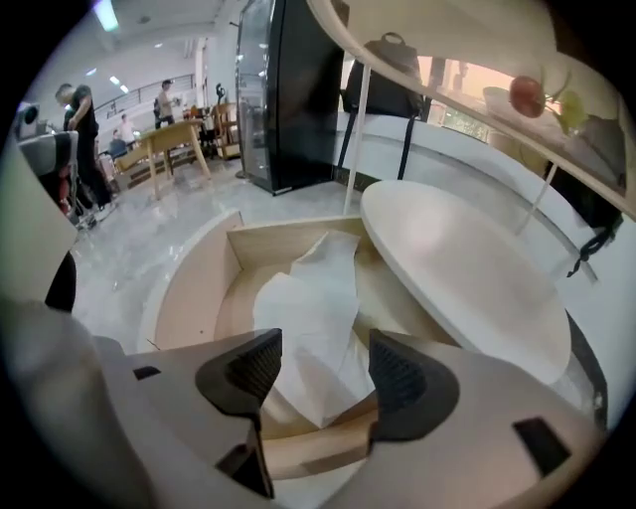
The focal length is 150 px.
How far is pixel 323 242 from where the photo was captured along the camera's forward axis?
0.764 feet

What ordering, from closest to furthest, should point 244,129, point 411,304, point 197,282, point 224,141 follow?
point 197,282 → point 411,304 → point 244,129 → point 224,141

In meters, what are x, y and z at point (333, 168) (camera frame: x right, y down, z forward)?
(0.073, -0.546, 0.869)

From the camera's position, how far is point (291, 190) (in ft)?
2.472

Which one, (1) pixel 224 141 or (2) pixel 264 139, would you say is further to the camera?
(1) pixel 224 141

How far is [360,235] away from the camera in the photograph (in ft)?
0.822

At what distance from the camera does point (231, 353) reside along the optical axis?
53 mm

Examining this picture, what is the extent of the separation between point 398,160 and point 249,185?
82.6 cm

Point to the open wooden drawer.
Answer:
[189, 299]

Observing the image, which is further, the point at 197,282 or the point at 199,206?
the point at 199,206

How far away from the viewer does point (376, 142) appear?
1.967 feet

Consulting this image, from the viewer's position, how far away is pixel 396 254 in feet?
0.446

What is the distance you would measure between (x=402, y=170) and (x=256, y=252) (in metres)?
0.672

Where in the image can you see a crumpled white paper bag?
(313, 319)

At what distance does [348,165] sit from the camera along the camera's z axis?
783 mm

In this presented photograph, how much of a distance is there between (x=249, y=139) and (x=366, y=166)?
62.7 centimetres

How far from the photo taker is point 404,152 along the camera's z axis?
20.07 inches

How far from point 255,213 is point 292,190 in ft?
0.899

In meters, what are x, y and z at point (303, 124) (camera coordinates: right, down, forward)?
(-0.083, -0.604, 0.567)
